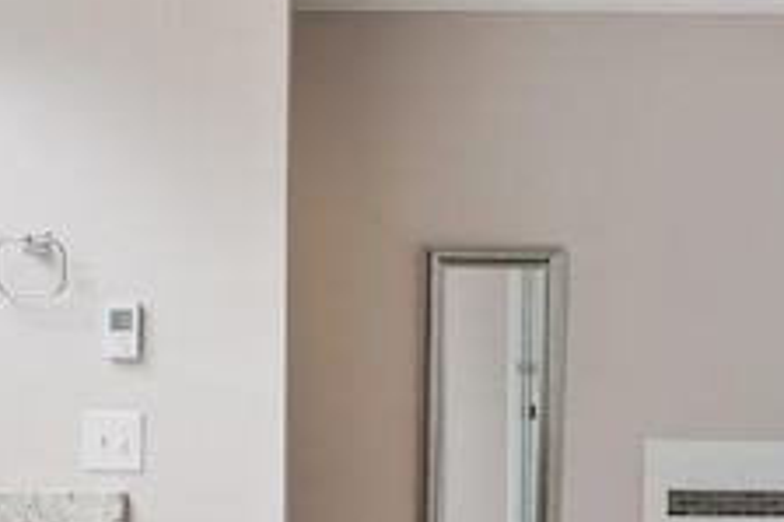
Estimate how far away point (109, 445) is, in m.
2.078
